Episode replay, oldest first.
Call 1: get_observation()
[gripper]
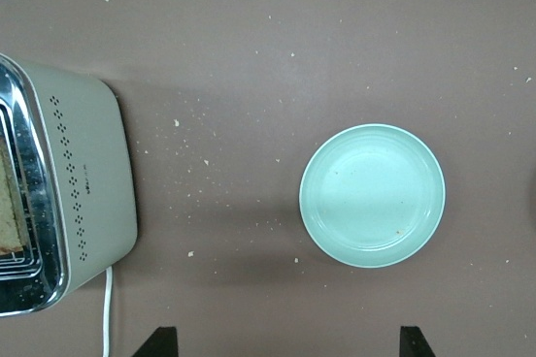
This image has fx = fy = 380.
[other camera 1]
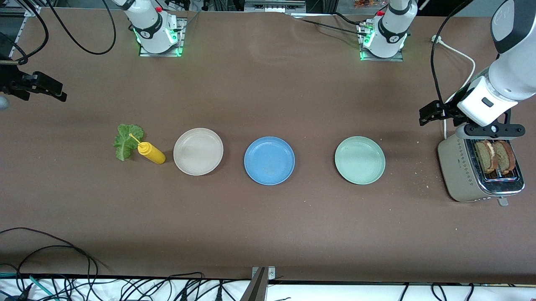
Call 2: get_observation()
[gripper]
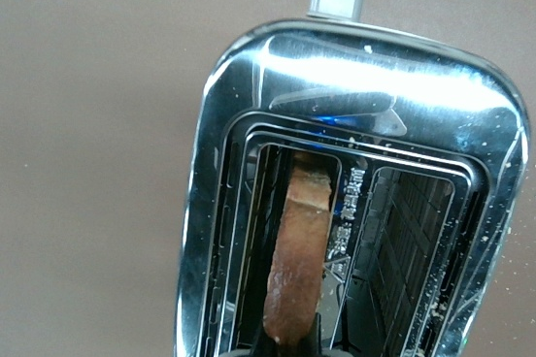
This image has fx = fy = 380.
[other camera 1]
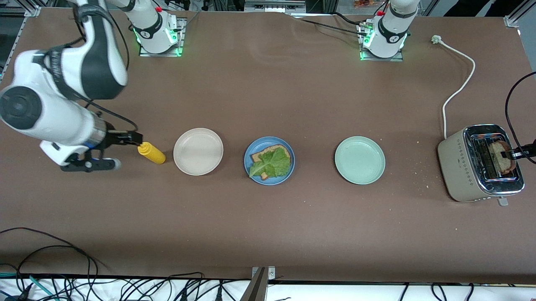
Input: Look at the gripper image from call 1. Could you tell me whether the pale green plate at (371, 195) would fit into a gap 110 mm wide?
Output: Nope
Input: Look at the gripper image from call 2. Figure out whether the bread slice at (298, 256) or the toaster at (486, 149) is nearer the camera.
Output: The bread slice
